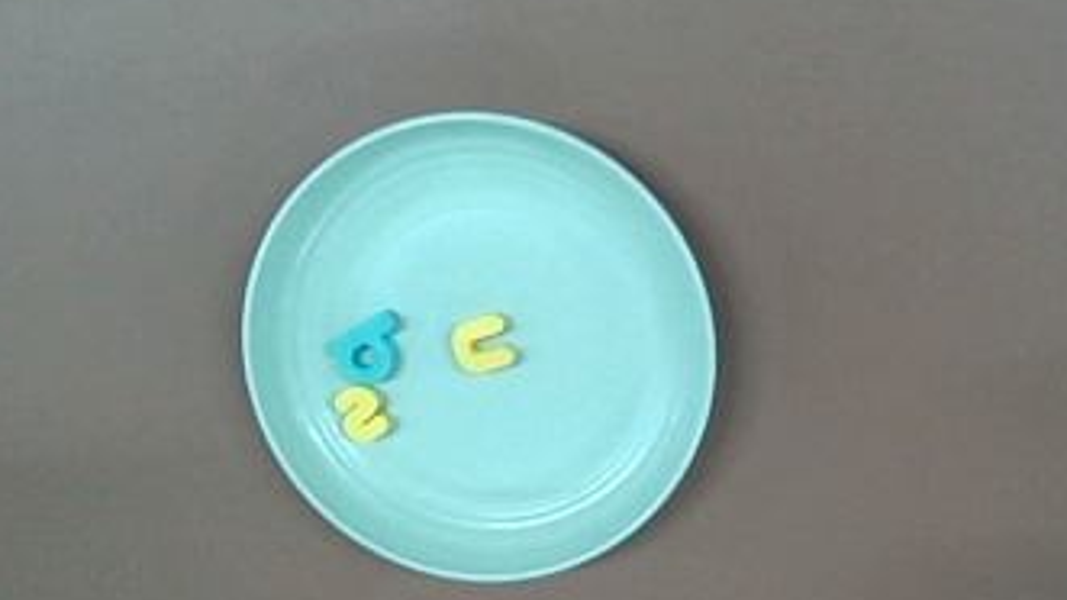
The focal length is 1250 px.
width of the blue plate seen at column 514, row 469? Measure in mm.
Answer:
About 198 millimeters
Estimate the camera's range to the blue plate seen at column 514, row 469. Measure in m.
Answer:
About 0.556 meters
